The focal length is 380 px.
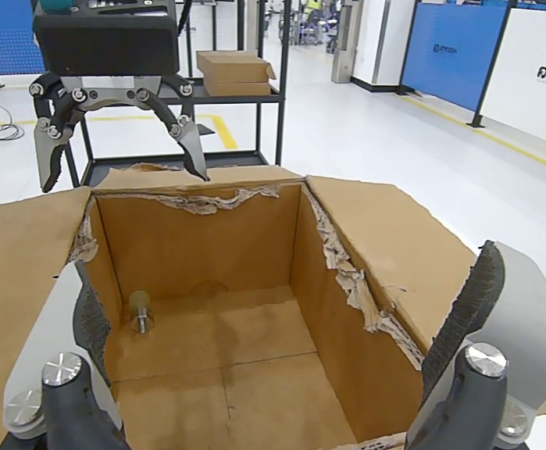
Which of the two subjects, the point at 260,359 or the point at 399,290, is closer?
the point at 399,290

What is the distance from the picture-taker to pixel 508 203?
215.4 centimetres

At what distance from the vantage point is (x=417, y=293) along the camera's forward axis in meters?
0.273

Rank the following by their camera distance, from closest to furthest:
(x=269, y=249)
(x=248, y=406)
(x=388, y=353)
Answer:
(x=388, y=353) → (x=248, y=406) → (x=269, y=249)

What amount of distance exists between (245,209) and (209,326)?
0.142m

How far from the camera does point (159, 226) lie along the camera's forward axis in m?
0.417

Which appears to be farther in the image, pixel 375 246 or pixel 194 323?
pixel 194 323

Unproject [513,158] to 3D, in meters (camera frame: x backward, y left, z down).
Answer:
(-2.756, -1.764, -0.485)

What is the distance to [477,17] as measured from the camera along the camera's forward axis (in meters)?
3.377

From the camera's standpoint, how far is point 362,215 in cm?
37.0

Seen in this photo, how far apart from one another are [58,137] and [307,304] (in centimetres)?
29.3

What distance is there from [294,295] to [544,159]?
3101 mm

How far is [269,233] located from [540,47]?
3.488 m

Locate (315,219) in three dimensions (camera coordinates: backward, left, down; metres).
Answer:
(-0.396, -0.037, -0.002)

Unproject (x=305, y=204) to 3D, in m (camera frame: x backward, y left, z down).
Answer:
(-0.417, -0.028, -0.019)

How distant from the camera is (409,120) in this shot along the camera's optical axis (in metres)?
3.453

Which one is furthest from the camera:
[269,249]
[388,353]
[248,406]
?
[269,249]

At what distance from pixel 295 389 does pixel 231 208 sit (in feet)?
0.665

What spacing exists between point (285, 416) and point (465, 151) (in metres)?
2.931

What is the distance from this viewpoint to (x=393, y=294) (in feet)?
0.886

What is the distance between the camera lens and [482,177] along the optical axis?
2.443 m

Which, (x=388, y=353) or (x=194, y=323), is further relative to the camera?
(x=194, y=323)

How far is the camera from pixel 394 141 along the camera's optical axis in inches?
116.30
